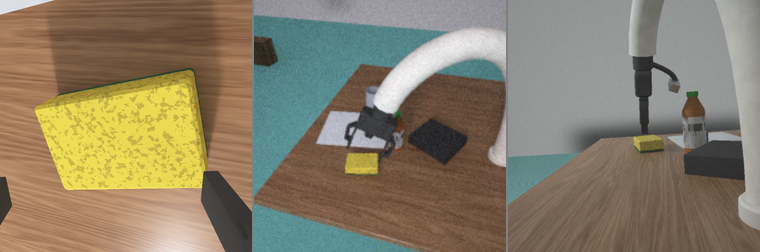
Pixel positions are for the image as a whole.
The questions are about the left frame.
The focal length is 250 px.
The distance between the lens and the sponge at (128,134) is 0.159 m.
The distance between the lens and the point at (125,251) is 0.254 m.
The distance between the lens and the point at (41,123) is 0.177 m.
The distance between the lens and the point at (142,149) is 0.161 m.
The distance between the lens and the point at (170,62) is 0.169 m.
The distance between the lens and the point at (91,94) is 0.166 m.
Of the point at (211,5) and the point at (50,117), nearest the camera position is the point at (211,5).
